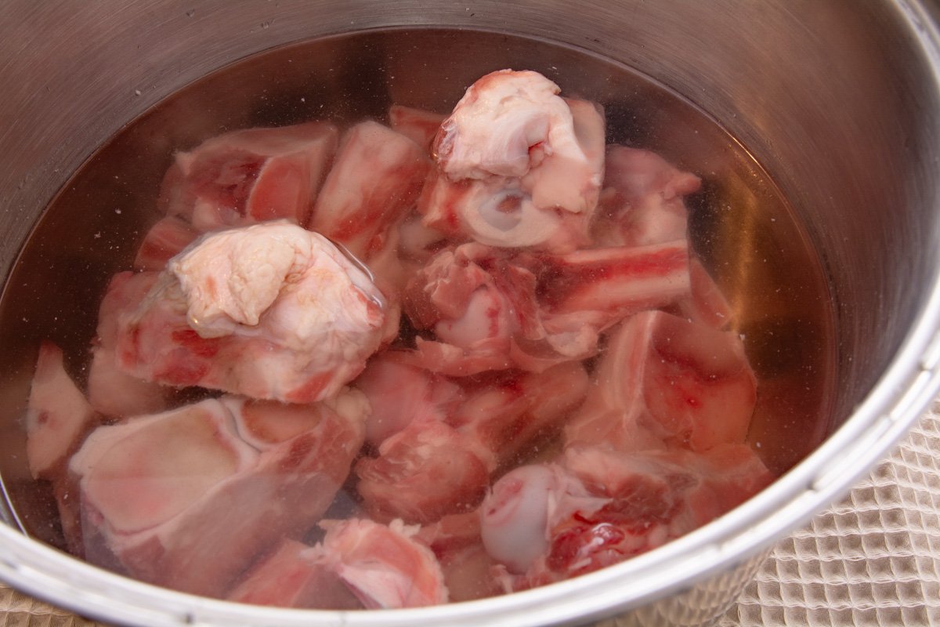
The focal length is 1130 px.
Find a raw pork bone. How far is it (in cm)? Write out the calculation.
Pixel: (211, 484)
Endpoints: (84, 527), (363, 436)
Apparent size = √((363 − 84)² + (527 − 436)²) = 293 px
Actual size ≈ 9.5 cm
Depth = focal length × actual size / apparent size = 1130 × 9.5 / 293 = 36.6 cm
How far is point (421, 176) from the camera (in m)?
0.432
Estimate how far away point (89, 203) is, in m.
0.450
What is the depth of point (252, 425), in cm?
37.2
